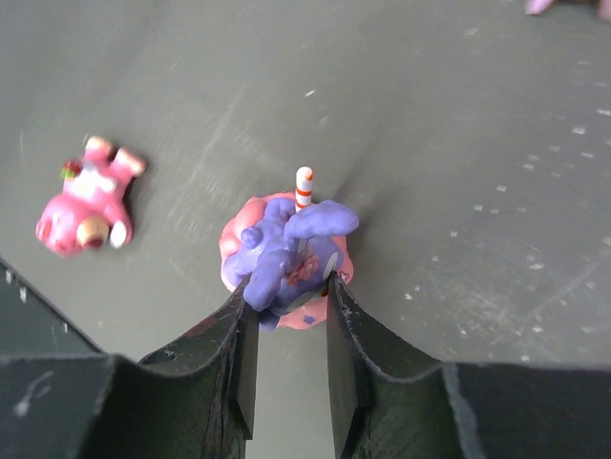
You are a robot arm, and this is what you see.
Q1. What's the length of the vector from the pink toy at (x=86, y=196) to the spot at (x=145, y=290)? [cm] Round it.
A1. 6 cm

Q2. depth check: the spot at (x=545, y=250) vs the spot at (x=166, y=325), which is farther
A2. The spot at (x=166, y=325)

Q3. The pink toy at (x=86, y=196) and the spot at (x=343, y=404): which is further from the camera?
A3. The pink toy at (x=86, y=196)

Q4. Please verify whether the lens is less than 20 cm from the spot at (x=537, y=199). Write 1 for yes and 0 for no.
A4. 1

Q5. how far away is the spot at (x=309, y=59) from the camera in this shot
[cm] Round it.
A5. 19 cm

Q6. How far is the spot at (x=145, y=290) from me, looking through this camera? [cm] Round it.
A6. 22 cm

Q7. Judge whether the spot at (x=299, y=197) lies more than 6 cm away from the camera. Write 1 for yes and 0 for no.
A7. 1

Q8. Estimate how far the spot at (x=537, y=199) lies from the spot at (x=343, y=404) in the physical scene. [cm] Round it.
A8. 13 cm

